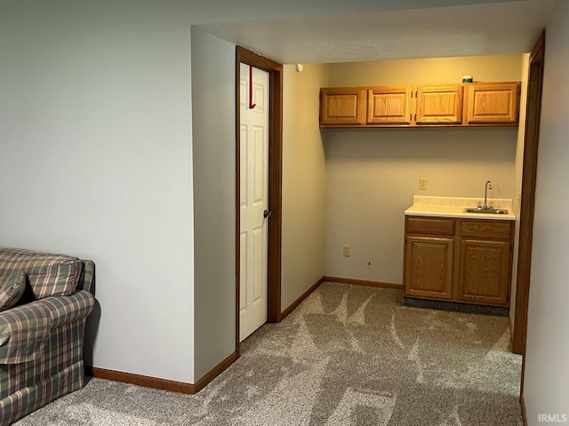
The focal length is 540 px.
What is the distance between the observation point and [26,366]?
8.73 ft

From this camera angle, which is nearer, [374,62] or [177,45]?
[177,45]

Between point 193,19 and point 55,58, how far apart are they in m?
0.90

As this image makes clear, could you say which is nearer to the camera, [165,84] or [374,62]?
[165,84]

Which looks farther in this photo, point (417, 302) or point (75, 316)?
point (417, 302)

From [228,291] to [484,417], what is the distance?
1.62m

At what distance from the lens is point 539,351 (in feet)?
7.81

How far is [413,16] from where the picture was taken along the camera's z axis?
8.23ft

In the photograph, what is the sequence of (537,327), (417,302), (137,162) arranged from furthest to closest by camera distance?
(417,302), (137,162), (537,327)

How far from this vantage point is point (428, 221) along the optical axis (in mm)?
4633

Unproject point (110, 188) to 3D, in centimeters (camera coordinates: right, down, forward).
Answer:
(-99, -14, 306)

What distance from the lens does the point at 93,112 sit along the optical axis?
3041 mm

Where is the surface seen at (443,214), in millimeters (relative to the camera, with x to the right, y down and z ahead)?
(1356, 11, 4582)

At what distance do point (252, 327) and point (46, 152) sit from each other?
1.89 meters

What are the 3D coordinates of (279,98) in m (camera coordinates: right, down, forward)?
(-0.04, -0.87, 4.07)

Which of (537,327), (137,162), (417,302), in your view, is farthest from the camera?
(417,302)

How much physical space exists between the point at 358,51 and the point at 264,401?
217 centimetres

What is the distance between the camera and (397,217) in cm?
533

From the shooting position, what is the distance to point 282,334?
402 cm

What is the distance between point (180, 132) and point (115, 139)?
0.42 m

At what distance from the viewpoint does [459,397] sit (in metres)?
3.01

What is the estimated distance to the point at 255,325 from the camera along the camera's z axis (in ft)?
13.3

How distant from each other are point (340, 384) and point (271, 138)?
1.89 metres
